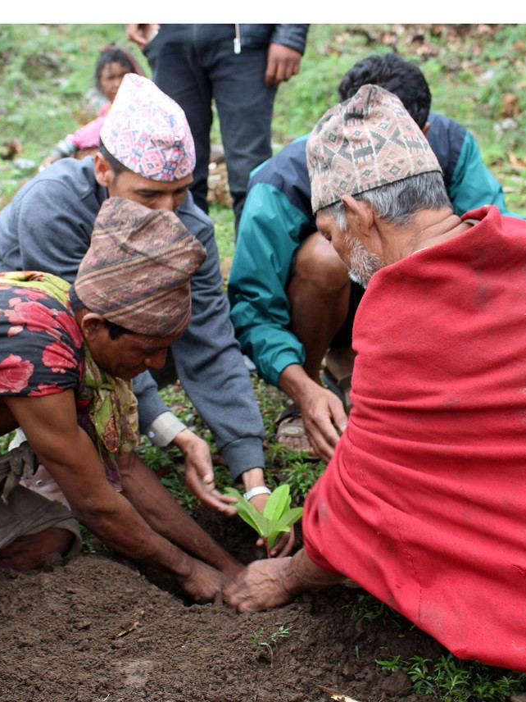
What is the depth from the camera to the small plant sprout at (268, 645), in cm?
252.7
